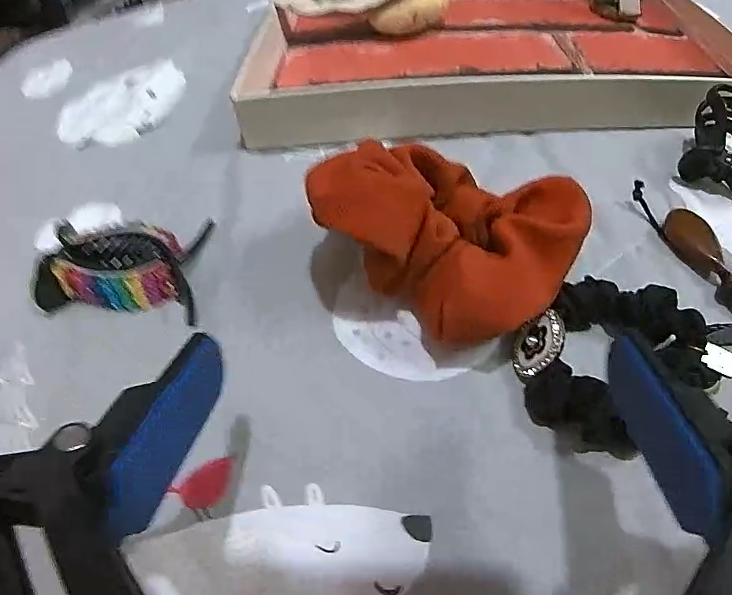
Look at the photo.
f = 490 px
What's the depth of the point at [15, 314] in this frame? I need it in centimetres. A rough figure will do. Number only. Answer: 19
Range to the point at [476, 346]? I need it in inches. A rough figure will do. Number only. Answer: 7
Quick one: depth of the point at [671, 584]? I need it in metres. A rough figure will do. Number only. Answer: 0.11
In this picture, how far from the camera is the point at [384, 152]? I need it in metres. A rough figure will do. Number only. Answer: 0.16
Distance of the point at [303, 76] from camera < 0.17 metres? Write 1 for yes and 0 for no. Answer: 0
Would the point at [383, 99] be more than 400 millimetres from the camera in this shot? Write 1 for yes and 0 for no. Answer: 0
